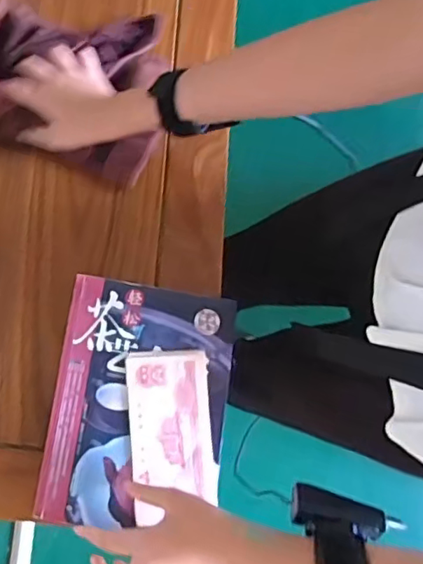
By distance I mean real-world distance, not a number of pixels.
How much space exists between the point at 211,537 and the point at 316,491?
0.101m

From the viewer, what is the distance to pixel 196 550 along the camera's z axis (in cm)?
45.9

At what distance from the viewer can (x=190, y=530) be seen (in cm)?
46.5

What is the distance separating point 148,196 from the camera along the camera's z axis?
1.900 feet

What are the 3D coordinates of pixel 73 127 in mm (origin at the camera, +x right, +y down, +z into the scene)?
(-146, -162, 528)

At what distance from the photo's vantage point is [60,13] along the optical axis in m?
0.645

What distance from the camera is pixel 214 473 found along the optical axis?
0.543 meters

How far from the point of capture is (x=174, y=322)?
0.562 meters

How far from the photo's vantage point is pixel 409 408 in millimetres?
476

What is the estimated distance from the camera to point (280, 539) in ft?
1.513

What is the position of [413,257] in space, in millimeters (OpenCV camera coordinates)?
(153, -22, 471)

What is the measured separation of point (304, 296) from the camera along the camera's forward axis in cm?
82.3

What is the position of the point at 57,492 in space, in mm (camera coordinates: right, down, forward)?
(-153, 204, 510)

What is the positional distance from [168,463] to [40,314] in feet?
0.641
